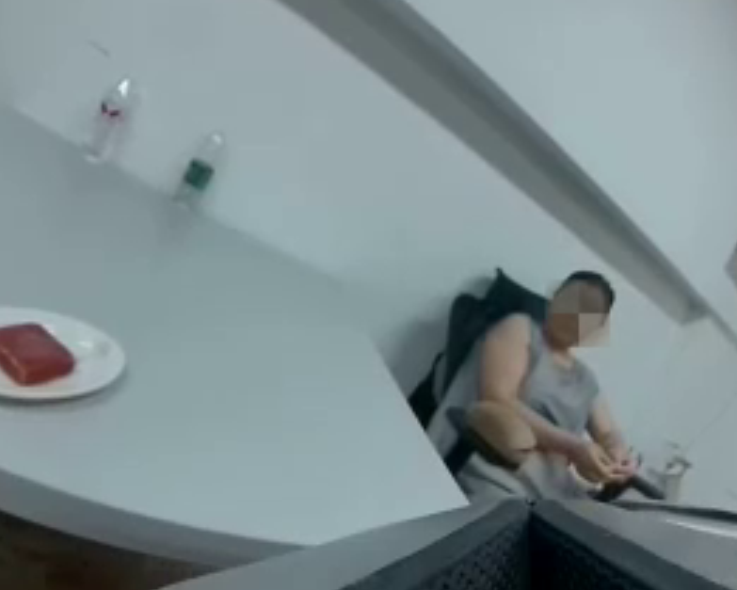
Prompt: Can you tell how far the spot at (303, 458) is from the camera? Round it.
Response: Roughly 44 cm

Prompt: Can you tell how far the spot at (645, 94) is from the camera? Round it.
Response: Roughly 118 cm

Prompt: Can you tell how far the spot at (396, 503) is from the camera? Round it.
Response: Roughly 44 cm

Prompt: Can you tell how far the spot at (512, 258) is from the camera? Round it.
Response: Roughly 146 cm

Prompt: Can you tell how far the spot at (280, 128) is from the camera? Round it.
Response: Roughly 115 cm

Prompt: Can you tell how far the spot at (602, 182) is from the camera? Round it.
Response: Roughly 126 cm

